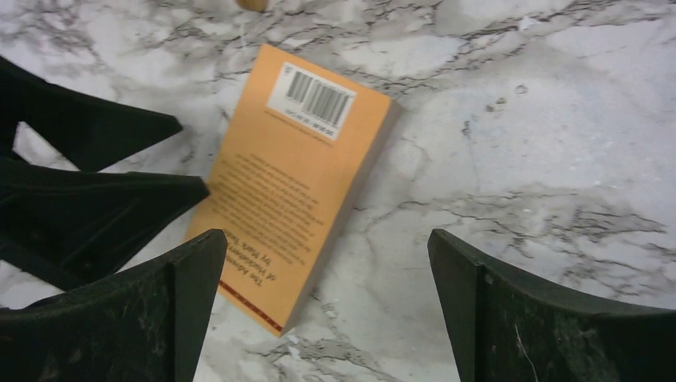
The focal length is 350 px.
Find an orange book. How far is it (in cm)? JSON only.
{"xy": [313, 121], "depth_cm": 21.9}
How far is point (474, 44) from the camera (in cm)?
20.4
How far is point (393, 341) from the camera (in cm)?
22.7
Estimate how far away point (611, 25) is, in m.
0.179
